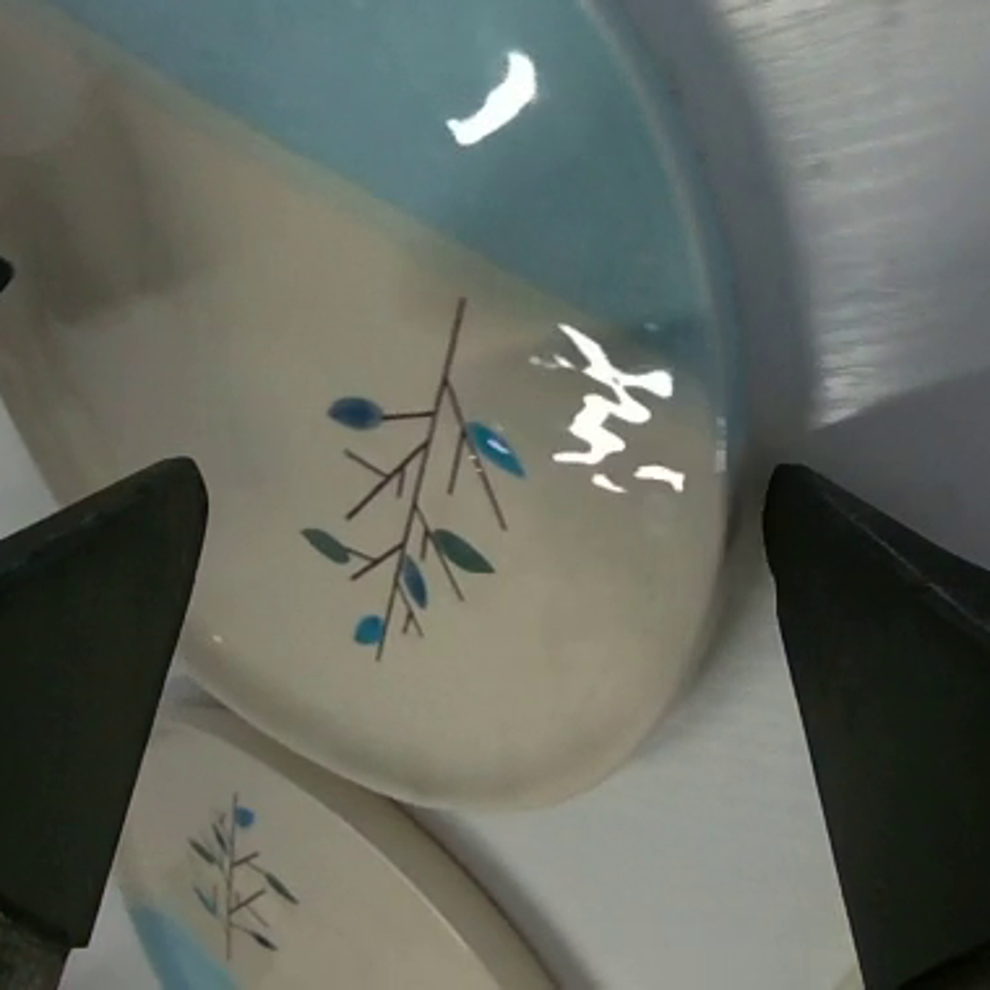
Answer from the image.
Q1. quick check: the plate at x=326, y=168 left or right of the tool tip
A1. left

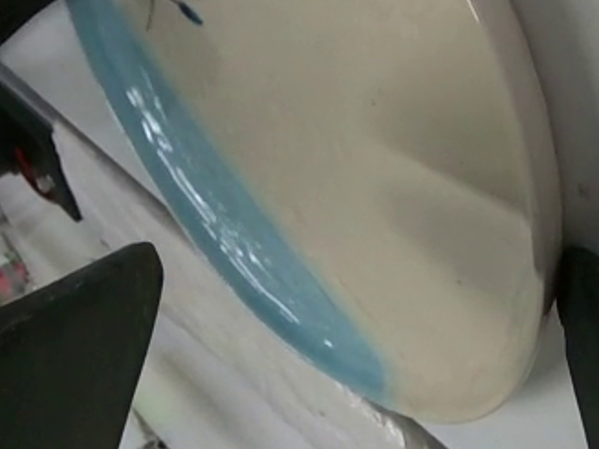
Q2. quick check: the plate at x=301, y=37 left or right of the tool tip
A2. left

